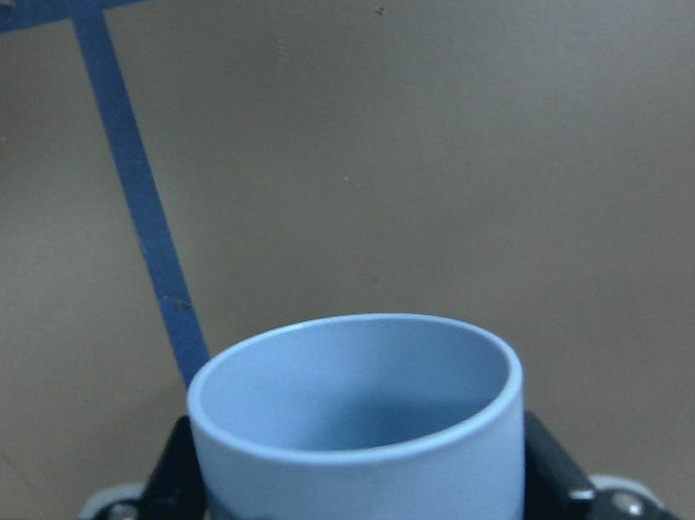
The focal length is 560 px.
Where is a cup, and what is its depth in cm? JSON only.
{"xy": [375, 417], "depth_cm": 17.0}
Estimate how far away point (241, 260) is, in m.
0.18
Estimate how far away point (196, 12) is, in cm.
18.2
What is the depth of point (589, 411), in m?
0.20
